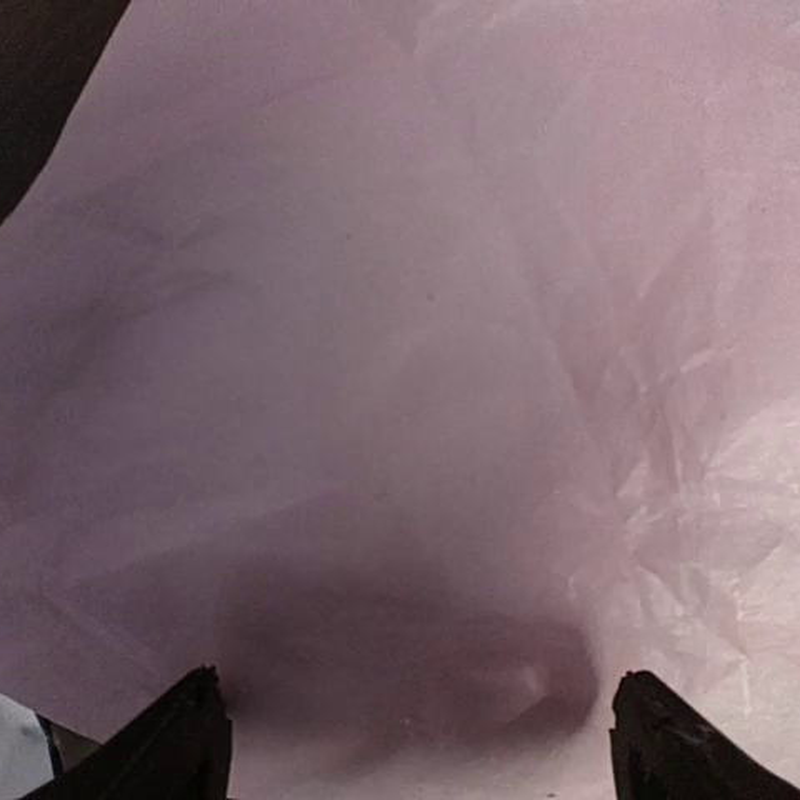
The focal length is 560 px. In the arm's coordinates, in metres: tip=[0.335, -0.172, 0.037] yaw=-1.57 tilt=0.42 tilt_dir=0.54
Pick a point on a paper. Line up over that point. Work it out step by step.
Paper: at (424, 365)
Where the gripper would land: (420, 707)
Gap right in the image ~ -0.001 m
Gap up in the image ~ 0.061 m
Image right, in the arm's axes = (cos(yaw), sin(yaw)) = (cos(-1.57), sin(-1.57)) = (0.001, -1.000)
Image up, in the arm's axes = (-sin(yaw), cos(yaw)) = (1.000, 0.001)
Move = gap right * image right + gap up * image up = -0.001 * (0.001, -1.000) + 0.061 * (1.000, 0.001) = (0.061, 0.001) m
Goal = tip + move = (0.335, -0.172) + (0.061, 0.001) = (0.396, -0.171) m
Distance to move = sqrt(0.061**2 + 0.001**2) = 0.061 m
Lined up before the move (within 0.02 m)? 0.061 >= 0.02, so no
